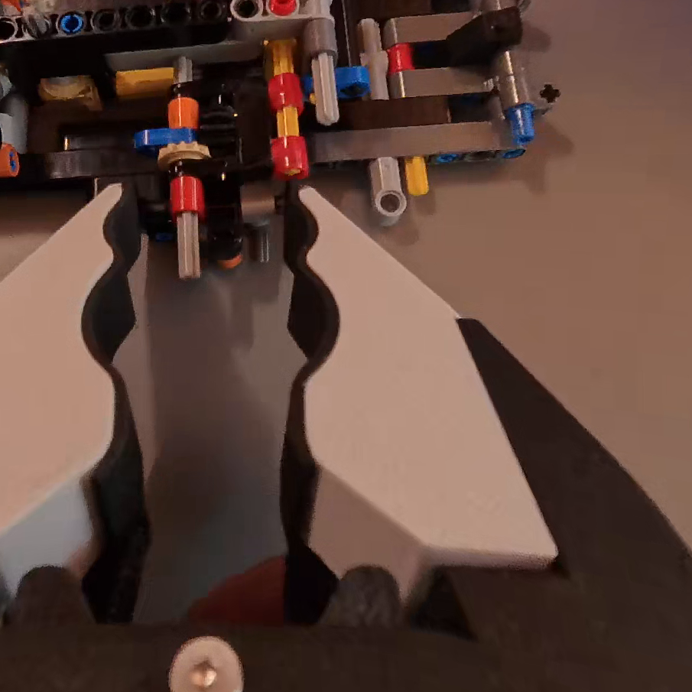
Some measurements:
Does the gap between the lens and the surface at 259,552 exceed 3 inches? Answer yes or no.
Yes.
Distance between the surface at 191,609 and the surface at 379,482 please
3.5 inches.
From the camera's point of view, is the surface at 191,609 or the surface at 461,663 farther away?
The surface at 191,609.
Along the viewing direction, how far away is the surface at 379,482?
2.9 inches.
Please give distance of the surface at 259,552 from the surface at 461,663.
3.8 inches.
